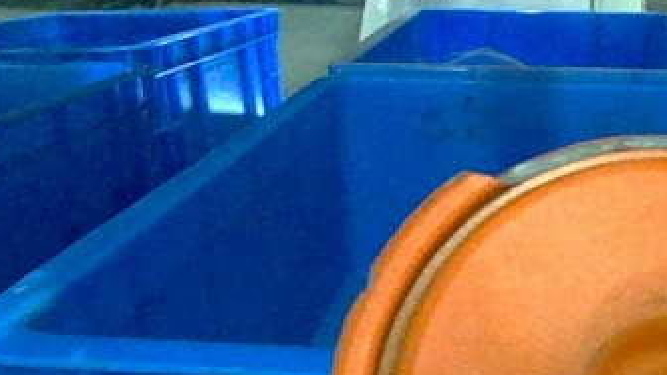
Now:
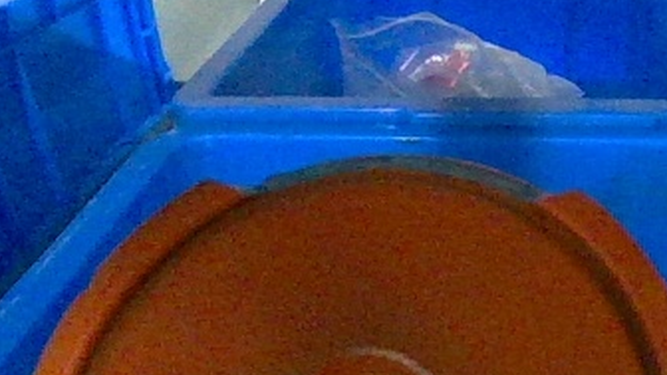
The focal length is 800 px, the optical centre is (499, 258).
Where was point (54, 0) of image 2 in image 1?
[222, 38]
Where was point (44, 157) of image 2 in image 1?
[209, 141]
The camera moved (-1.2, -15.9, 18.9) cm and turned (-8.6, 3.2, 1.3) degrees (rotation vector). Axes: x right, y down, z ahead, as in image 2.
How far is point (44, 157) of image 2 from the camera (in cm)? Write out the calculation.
Match in image 1: (209, 141)
Lens distortion: small
With the camera's turn undone = (209, 141) rotated by (8.6, -3.2, -1.3) degrees = (142, 18)
Parallax in y = 18 − 157 = -139 px
Pixels from centre = 18 − 258 = -240 px
Depth = (focal length × move down − pixels from centre × move ahead) ÷ parallax = (800 × (-15.9) − (-240) × 18.9) ÷ (-139) = (-12720 − (-4536)) ÷ (-139) = -8184 ÷ (-139) = 58.9 cm
